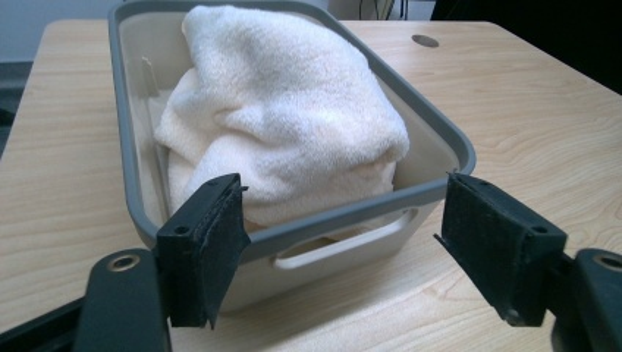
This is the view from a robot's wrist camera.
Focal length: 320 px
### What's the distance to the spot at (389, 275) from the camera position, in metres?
0.229

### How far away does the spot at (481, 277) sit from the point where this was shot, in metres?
0.083

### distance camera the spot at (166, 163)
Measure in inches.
9.8

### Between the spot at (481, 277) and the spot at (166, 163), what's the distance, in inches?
9.2

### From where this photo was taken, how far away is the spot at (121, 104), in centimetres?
17.4

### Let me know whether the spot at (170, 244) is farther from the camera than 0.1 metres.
no

